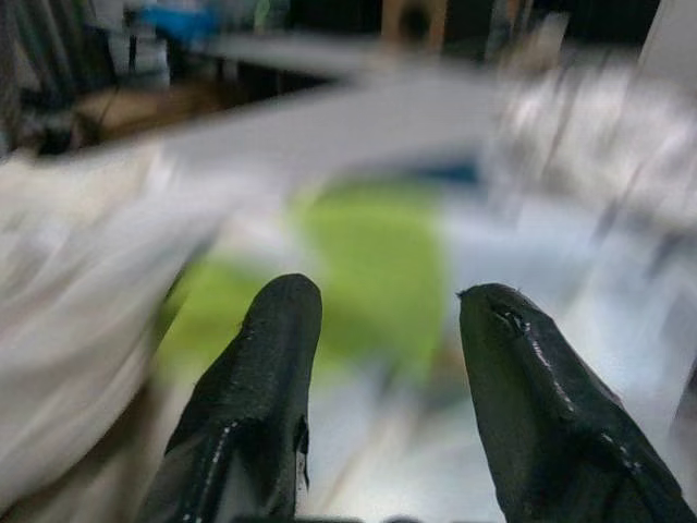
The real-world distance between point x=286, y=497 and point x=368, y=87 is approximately 91.6 centimeters.
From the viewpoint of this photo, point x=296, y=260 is 16.7 centimeters away.
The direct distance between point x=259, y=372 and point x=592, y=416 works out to 4.7 centimeters.
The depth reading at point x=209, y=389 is 6.3 centimeters.
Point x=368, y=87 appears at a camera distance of 89.5 centimeters.
